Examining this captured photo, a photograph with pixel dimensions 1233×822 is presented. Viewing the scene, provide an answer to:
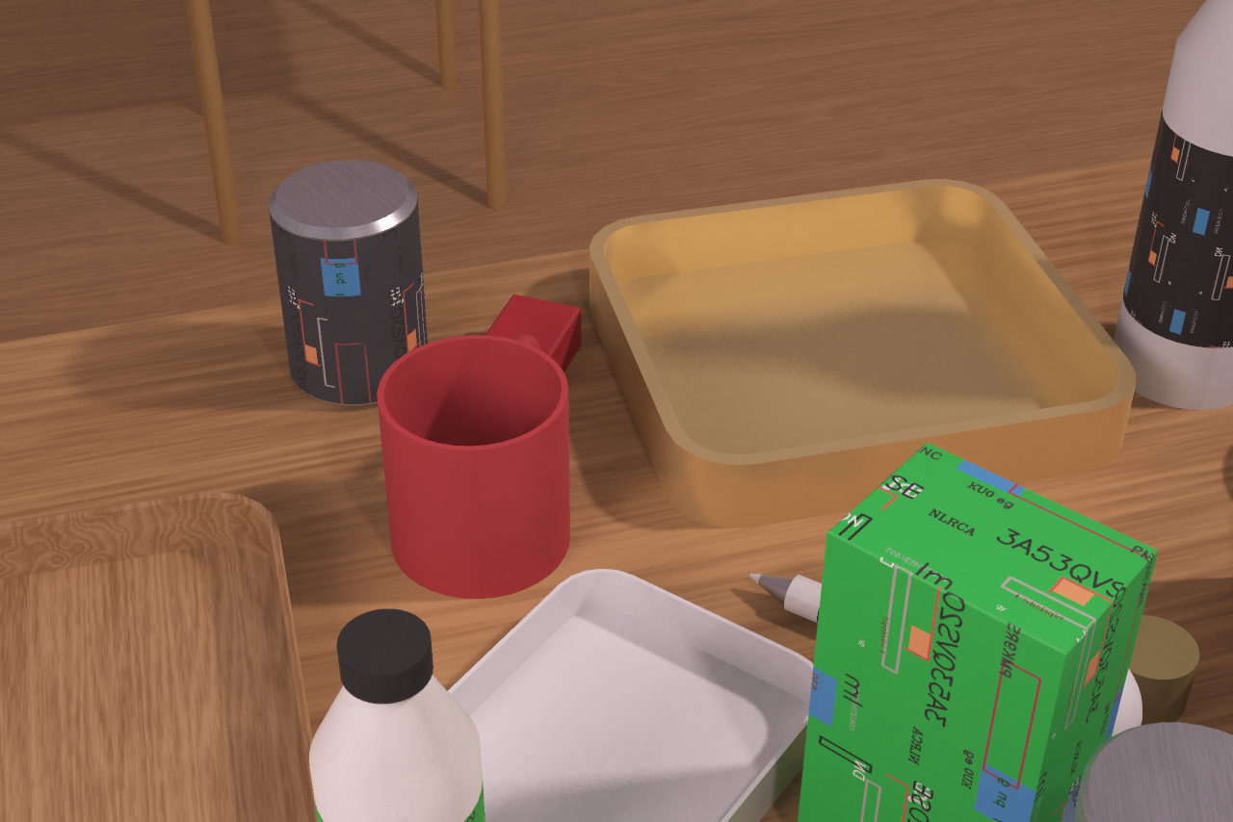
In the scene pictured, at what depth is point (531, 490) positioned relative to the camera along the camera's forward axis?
814 millimetres

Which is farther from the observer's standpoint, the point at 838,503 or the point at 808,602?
the point at 838,503

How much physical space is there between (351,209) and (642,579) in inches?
9.51

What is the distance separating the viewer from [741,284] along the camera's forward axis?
41.07 inches

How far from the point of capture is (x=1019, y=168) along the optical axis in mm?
2742

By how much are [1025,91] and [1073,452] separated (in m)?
2.14

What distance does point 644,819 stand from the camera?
2.419 ft

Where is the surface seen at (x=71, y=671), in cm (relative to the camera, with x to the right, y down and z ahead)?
(-23.8, 11.4, 80.1)

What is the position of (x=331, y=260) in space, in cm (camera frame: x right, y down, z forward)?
(-13.9, -7.4, 89.5)

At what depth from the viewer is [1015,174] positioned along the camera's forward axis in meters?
2.73

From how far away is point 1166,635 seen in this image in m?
0.78

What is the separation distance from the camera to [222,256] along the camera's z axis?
2.54 metres

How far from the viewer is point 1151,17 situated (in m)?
3.15

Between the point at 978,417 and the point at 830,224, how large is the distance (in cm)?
17.0

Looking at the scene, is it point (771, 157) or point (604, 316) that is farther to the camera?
point (771, 157)

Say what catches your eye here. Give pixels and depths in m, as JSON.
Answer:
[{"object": "bottle", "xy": [394, 732], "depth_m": 0.586}, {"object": "mug", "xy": [476, 493], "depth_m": 0.803}]

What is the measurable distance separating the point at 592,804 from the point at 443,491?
0.15 meters

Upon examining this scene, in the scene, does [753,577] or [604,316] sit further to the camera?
[604,316]
